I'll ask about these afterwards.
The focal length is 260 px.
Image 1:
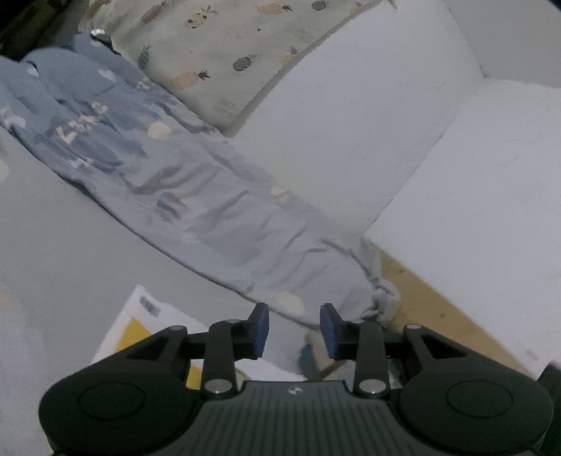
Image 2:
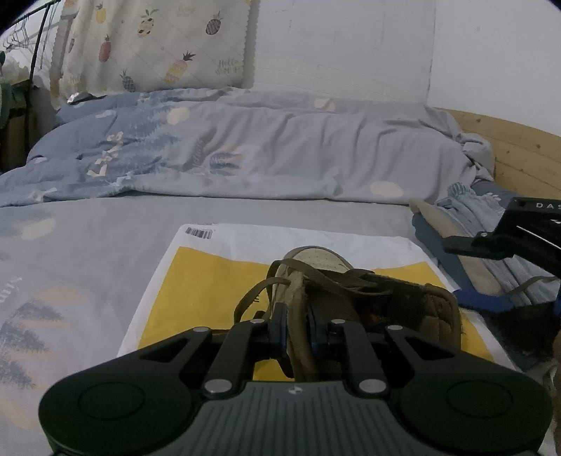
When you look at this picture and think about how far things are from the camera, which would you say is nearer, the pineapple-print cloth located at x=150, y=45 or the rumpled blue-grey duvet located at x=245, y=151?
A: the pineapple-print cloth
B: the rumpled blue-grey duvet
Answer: B
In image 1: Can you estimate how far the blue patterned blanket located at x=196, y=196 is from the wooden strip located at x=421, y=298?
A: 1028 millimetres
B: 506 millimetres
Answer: A
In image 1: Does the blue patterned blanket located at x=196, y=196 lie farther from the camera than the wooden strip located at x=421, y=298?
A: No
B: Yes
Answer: A
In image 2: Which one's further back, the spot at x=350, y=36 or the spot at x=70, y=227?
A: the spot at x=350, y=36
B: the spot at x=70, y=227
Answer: A
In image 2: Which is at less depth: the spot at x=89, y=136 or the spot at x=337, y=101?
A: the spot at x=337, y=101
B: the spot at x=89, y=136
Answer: B
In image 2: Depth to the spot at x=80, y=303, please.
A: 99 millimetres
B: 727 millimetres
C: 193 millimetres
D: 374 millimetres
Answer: C
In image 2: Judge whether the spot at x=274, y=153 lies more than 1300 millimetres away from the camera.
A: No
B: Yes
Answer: A
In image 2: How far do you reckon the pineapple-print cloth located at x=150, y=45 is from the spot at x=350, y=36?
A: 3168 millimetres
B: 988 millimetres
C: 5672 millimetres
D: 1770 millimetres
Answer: B
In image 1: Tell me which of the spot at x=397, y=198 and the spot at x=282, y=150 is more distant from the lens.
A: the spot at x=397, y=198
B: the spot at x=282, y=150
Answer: A
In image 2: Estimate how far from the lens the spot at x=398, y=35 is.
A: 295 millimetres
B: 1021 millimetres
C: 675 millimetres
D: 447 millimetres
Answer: B
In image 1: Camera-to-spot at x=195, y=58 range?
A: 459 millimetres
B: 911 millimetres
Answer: B
